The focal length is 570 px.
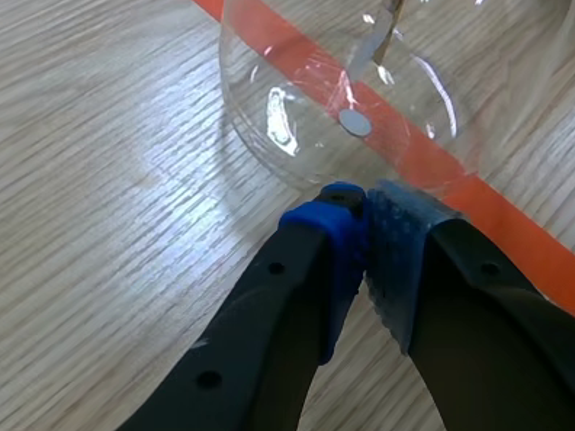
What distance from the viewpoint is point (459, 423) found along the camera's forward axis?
0.312 feet

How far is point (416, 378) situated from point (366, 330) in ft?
0.06

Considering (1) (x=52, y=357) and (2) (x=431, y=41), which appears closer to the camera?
(1) (x=52, y=357)

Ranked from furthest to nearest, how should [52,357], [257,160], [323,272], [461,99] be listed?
[461,99] > [257,160] > [52,357] > [323,272]

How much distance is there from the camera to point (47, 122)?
181 millimetres

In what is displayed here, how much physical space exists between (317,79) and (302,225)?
0.10 metres

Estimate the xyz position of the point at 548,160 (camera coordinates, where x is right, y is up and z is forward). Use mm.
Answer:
(94, 20, 201)

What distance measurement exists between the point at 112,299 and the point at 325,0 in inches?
5.26

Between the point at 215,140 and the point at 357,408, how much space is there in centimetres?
9.3

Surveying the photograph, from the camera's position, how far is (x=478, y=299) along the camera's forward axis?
0.09 meters

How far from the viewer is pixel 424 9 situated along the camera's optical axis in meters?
0.23

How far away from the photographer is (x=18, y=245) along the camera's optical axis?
0.16 meters

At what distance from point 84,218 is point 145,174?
0.072 feet

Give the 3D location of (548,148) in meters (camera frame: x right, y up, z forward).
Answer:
(0.096, 0.025, 0.203)

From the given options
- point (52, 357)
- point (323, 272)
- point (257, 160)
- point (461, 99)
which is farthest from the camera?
point (461, 99)

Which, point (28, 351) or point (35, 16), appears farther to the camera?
point (35, 16)

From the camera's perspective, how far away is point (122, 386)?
14.9cm

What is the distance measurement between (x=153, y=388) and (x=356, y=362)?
0.177 feet

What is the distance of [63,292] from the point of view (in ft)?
0.52

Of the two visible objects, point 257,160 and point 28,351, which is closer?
point 28,351

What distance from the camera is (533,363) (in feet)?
0.23

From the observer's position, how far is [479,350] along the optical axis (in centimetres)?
8.6

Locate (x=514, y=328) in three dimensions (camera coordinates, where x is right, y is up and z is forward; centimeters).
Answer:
(3.1, -1.5, 7.6)
